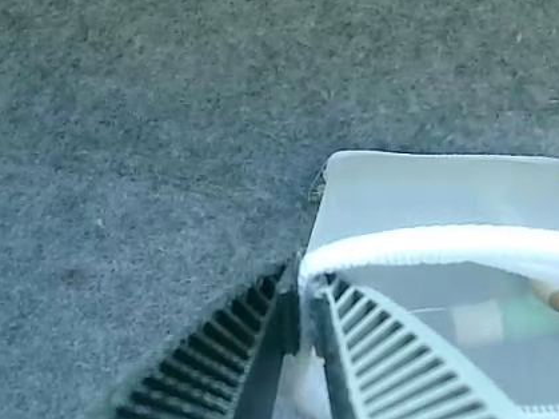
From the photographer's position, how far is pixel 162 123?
0.975 ft

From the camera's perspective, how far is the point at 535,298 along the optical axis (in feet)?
0.777

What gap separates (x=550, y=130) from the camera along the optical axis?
27.8cm

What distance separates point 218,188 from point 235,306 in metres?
0.171

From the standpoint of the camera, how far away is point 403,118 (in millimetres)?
286

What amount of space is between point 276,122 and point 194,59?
53 millimetres

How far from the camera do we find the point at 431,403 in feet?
0.302

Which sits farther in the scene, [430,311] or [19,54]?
[19,54]

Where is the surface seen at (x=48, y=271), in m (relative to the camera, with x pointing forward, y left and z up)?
(0.290, 0.107, -0.029)

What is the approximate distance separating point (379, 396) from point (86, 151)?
238mm

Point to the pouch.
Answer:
(466, 194)

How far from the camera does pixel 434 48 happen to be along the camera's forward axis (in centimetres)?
29.0

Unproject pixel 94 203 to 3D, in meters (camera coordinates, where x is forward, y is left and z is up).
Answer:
(0.294, 0.088, 0.003)

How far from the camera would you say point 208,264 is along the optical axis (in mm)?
284

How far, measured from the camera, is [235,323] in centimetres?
11.6

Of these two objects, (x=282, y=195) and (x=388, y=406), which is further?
(x=282, y=195)

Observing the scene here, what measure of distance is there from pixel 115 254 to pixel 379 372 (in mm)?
210

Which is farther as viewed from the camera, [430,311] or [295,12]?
[295,12]
